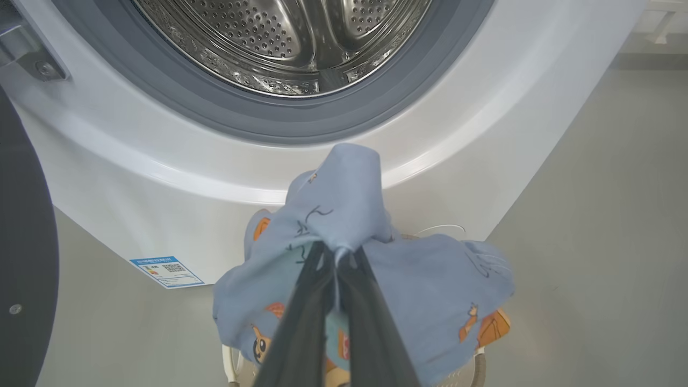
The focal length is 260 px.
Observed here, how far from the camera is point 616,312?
39.8 centimetres

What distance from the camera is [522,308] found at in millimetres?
415

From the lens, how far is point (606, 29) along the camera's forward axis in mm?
197

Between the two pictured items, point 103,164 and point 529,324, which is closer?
point 103,164

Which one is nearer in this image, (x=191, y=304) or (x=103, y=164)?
(x=103, y=164)

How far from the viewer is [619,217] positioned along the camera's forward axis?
0.514 m

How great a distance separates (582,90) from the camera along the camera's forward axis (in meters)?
0.241

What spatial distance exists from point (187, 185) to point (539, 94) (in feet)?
1.173

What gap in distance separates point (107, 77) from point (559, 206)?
74.1 cm

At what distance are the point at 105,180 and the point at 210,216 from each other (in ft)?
0.345

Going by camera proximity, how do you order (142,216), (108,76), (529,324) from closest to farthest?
(108,76), (142,216), (529,324)

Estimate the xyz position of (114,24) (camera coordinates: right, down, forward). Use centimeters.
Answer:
(-16.1, -11.6, 17.1)

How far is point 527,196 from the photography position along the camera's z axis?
563 mm

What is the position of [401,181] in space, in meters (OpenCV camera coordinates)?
(0.067, -0.008, 0.305)

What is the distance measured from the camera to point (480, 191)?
1.126ft

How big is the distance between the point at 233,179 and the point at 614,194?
77.7cm

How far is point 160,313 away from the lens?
432 millimetres

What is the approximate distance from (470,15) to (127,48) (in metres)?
0.257

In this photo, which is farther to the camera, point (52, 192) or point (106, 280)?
point (106, 280)

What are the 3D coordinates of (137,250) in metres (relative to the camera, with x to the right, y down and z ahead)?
(-0.271, 0.081, 0.335)

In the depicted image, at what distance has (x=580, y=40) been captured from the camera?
0.203 m

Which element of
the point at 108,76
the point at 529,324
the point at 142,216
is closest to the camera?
the point at 108,76

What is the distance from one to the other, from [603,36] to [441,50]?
0.137m
